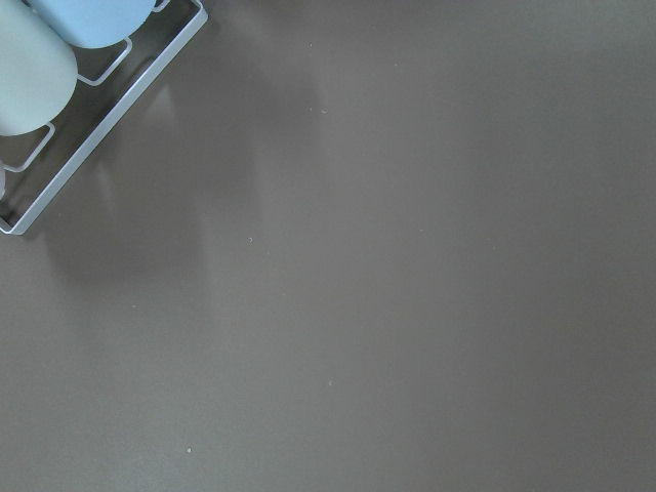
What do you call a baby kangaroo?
A joey

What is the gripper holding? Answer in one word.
Nothing

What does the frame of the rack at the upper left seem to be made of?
Metal, maybe coated or painted

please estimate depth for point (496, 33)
356 millimeters.

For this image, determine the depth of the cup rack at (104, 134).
363 millimeters.

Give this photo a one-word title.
Corner

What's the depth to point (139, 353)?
359 millimeters.

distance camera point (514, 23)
356 millimeters.

